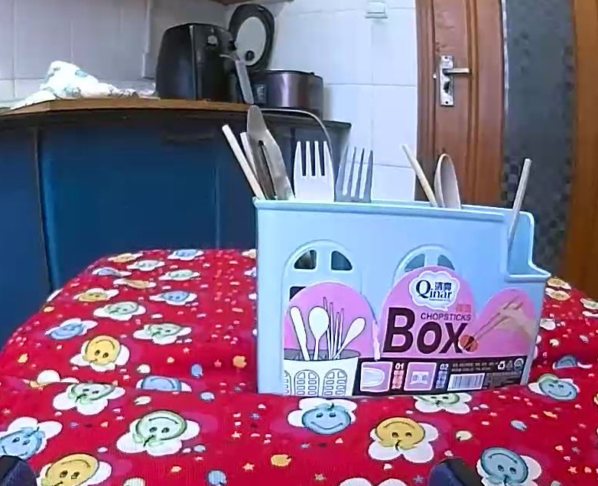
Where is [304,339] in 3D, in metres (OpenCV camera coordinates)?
(0.003, 0.053, 0.257)

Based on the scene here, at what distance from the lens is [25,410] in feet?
0.72

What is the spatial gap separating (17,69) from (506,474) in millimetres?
1334

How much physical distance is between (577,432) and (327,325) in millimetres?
159

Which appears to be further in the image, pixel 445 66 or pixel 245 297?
pixel 445 66

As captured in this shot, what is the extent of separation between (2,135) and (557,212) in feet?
5.11

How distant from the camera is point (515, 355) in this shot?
0.28 m

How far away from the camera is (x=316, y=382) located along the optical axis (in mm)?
263

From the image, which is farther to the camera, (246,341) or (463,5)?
(463,5)

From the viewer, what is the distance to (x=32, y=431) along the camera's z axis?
0.666ft

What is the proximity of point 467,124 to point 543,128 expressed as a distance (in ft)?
0.87

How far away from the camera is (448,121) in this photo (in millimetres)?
1539

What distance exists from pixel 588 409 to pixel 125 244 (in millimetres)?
797

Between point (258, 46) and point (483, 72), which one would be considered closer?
point (483, 72)

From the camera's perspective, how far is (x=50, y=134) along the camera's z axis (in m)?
0.66

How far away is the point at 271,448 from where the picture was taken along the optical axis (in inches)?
8.16

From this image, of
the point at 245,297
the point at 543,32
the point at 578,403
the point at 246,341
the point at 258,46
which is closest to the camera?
the point at 578,403

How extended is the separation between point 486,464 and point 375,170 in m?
1.57

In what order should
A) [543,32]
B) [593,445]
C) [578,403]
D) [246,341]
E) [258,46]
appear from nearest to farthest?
[593,445]
[578,403]
[246,341]
[543,32]
[258,46]

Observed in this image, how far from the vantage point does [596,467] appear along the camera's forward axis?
188 mm

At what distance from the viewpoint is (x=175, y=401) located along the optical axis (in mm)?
245

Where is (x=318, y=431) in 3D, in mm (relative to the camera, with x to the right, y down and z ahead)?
(11, 93, 222)

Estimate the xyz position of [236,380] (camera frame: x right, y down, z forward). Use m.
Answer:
(-0.041, 0.092, 0.304)
